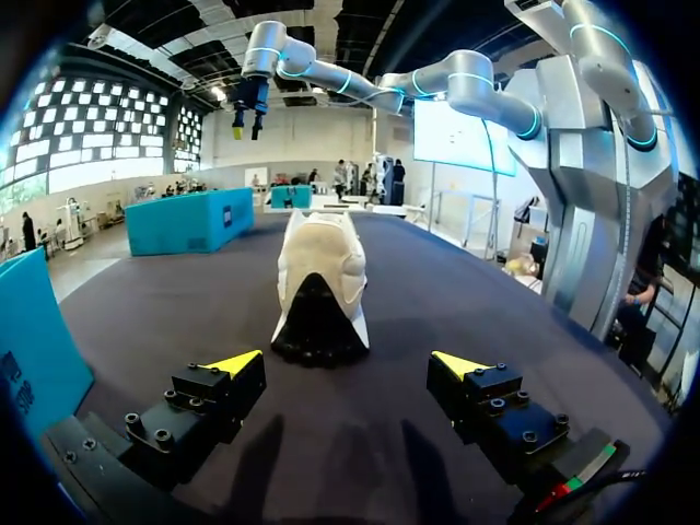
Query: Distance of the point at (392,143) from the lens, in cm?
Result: about 540.8 centimeters
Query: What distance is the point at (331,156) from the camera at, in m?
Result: about 6.198 meters
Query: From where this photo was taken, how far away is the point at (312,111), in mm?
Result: about 5624 millimeters
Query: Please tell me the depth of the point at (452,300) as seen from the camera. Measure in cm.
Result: about 31.3 centimeters
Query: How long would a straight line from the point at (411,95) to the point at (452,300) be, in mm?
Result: about 733 millimeters
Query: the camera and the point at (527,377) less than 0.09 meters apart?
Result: no
